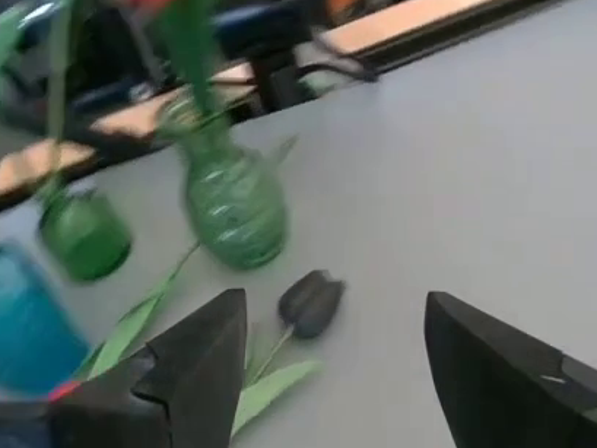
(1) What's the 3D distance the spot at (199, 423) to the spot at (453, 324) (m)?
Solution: Approximately 0.049 m.
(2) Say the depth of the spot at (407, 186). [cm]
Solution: It's about 38.2 cm away.
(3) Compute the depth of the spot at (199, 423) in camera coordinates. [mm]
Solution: It's 69 mm away.
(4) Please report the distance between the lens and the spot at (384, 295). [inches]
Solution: 12.5 in from the camera.
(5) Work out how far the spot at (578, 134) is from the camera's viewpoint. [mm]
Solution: Roughly 376 mm.
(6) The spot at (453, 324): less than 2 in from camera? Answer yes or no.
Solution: No.
